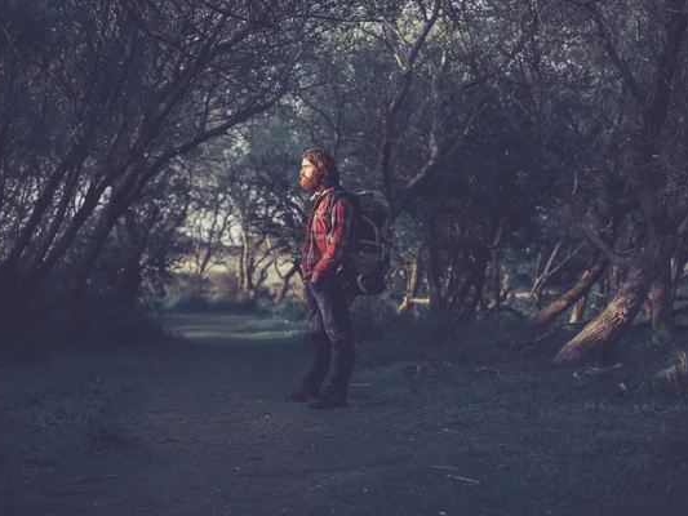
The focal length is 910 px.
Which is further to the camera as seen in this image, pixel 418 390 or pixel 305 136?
pixel 305 136

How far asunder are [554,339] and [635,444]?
18.8 ft

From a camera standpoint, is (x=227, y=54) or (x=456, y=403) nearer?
(x=456, y=403)

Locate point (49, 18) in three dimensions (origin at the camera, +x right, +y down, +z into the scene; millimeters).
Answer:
(-3234, -2632, 10060)

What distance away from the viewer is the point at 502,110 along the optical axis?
12.0 meters

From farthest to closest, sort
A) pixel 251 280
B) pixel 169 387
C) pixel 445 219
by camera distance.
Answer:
pixel 251 280
pixel 445 219
pixel 169 387

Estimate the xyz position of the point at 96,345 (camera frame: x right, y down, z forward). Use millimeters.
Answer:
(-3650, 1283, 13477)

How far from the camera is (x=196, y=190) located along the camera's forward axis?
25292 millimetres

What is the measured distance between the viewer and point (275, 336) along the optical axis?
17446 mm

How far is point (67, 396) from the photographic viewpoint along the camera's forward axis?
8.39 metres

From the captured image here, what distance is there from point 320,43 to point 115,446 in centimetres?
901

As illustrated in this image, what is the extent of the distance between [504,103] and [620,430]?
6733 mm

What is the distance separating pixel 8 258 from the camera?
36.7 feet

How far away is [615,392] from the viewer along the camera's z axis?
28.0 ft

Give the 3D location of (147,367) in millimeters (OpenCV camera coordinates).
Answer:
(-2485, 1382, 11586)

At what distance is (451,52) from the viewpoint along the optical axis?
1291 cm

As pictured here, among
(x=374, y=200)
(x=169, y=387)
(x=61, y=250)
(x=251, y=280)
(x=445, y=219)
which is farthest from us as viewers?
(x=251, y=280)

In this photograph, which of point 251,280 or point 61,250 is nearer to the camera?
point 61,250

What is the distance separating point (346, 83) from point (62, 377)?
23.6 ft

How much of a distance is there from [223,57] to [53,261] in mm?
3512

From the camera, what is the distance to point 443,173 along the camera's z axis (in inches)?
545

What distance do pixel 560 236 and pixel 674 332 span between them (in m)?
4.23

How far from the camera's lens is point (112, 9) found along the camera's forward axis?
1081 cm
